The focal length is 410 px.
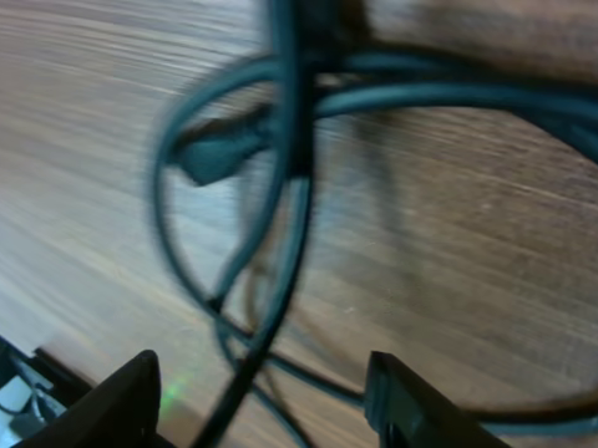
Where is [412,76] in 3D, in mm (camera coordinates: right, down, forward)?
(22, -29, 80)

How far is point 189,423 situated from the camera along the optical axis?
0.279m

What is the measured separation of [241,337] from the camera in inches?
6.67

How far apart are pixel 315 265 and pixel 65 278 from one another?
0.635 feet

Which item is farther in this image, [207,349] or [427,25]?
[207,349]

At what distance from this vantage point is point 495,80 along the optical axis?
75 mm

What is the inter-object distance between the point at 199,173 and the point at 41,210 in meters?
0.141

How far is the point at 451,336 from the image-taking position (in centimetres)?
11.9

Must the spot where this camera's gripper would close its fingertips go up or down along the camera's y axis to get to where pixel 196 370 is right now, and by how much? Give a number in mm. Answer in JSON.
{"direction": "down", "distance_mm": 47}

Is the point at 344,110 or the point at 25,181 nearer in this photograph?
the point at 344,110

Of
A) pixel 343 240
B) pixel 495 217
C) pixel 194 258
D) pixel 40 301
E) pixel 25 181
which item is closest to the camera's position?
pixel 495 217

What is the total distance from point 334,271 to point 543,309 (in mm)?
55

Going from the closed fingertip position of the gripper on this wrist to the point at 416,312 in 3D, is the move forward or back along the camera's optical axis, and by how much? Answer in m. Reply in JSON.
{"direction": "forward", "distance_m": 0.026}

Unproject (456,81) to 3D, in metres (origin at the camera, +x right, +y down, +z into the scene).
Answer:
(0.029, -0.027, 0.077)

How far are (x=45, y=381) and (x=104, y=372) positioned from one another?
0.328 ft

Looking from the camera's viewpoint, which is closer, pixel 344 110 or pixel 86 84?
pixel 344 110

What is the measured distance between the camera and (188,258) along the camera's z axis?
0.533 feet

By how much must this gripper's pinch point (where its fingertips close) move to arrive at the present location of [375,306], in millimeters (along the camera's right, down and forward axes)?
(31, -9, 32)

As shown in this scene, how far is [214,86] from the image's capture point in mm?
104

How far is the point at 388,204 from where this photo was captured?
0.343 feet

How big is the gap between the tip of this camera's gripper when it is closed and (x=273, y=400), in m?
0.112

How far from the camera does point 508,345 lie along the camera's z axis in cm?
11.1

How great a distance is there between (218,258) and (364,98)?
90 millimetres

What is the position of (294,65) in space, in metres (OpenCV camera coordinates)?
(-0.001, -0.034, 0.087)

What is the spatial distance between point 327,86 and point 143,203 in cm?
9.7

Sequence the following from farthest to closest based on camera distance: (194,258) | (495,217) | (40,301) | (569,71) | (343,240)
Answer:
1. (40,301)
2. (194,258)
3. (343,240)
4. (495,217)
5. (569,71)

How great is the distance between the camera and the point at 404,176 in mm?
98
